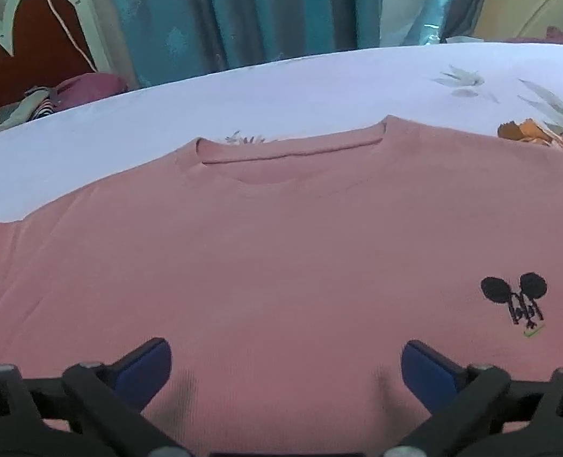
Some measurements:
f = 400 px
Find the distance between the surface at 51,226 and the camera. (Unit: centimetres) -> I'd estimate 31.1 cm.
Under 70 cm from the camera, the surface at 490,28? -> No.
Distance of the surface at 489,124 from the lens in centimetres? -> Close to 33.0 cm.
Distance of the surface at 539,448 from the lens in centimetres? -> 5.3 cm, roughly.
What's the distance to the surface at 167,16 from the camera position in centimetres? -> Approximately 110.8 cm.
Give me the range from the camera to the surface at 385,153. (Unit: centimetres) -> Its depth is about 31.3 cm.
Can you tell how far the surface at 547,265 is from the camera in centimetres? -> Roughly 21.3 cm from the viewpoint.
